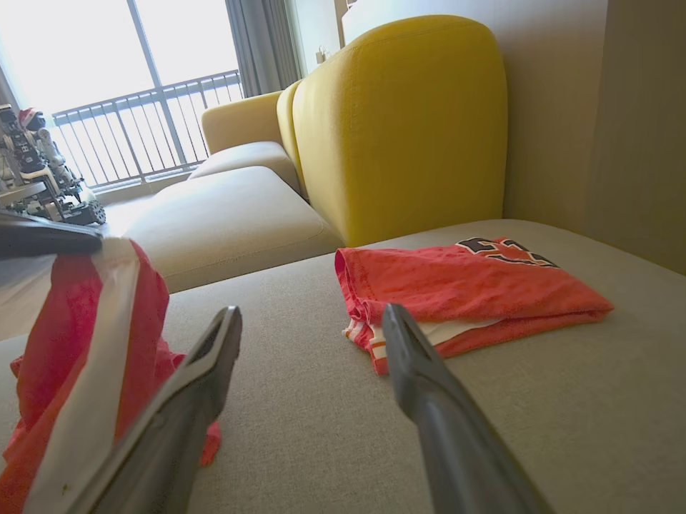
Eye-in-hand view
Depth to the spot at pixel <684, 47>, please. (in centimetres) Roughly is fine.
52 centimetres
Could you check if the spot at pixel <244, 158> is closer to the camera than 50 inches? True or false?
False
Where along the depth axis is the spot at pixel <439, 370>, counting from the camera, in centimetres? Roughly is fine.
8 centimetres
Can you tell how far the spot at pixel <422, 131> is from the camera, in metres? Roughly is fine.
0.65 metres
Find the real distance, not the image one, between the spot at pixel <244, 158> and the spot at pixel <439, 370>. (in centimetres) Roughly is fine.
207 centimetres
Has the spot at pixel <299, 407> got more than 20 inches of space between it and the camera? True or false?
False
